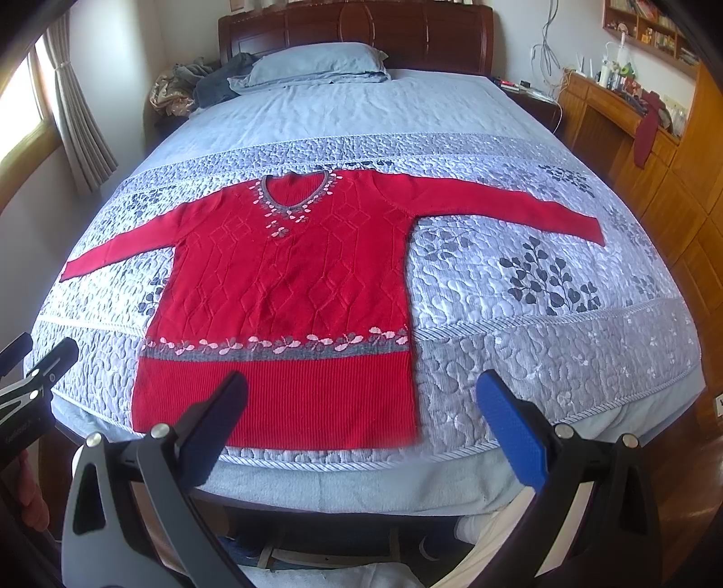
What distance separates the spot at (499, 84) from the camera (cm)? I'd estimate 121.6cm.
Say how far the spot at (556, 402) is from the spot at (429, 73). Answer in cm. I get 169.3cm.
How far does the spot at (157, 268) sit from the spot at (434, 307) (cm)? Estimated: 50.4cm.
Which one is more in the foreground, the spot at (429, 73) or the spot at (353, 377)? The spot at (353, 377), I think.
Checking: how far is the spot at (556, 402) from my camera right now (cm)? 27.0cm or so.
